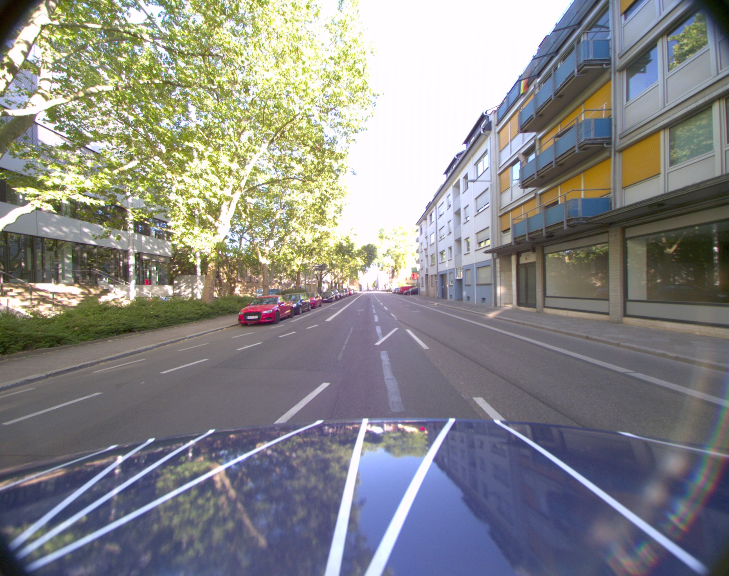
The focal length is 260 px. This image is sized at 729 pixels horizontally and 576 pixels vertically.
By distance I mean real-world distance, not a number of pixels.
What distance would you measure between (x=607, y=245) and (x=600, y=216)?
47.8 inches

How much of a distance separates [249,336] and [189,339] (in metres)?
2.06

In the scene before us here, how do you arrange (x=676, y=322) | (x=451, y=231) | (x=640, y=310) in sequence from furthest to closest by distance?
1. (x=451, y=231)
2. (x=640, y=310)
3. (x=676, y=322)

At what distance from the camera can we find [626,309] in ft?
28.7

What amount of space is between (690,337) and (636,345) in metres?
1.89

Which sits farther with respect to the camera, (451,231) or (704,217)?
(451,231)

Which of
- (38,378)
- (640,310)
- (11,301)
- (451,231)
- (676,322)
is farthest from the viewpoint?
(451,231)

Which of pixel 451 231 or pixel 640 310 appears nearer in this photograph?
pixel 640 310

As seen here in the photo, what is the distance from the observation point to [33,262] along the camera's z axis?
1720cm

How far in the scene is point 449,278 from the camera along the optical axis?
92.4ft

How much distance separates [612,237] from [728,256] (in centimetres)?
1376

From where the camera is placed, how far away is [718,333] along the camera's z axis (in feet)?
21.1

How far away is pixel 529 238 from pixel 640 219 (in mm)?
3668

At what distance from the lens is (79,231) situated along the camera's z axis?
62.5 ft

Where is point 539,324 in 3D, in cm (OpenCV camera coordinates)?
(701, 137, 1034)

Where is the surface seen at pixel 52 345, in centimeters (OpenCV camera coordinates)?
(-862, 149, 703)

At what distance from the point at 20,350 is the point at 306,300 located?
13474 mm

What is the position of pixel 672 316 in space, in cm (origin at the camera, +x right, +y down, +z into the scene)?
(888, 75, 741)

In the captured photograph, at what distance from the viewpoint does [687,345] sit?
633 cm

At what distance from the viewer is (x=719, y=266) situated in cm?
1495

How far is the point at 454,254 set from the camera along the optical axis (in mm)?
26116

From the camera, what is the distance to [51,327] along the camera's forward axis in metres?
8.15

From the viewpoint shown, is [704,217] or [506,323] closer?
[704,217]
